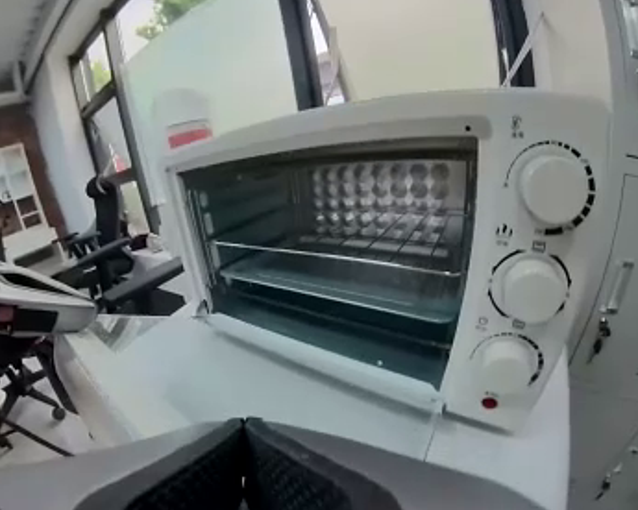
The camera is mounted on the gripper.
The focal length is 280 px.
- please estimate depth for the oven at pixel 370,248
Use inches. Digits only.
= 18.7
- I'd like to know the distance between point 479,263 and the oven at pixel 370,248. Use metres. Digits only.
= 0.289
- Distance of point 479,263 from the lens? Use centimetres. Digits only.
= 18.7
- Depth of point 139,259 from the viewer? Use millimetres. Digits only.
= 1939
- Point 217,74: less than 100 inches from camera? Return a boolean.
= True
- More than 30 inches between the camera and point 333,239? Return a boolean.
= False
